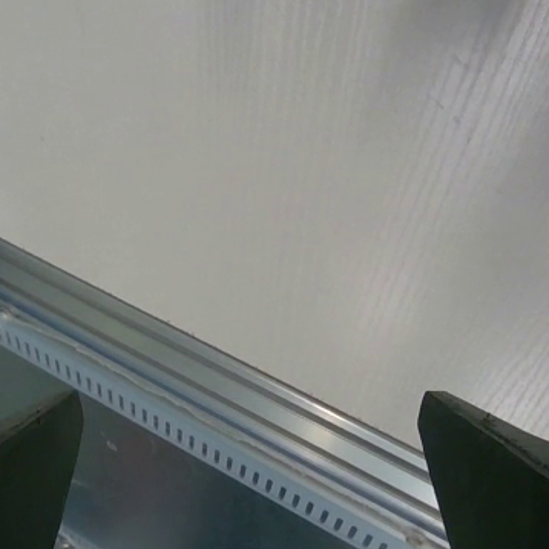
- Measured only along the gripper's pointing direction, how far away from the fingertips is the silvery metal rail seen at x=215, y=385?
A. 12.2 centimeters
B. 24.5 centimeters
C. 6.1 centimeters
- A.
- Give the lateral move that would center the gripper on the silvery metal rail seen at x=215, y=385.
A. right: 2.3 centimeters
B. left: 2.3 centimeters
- B.
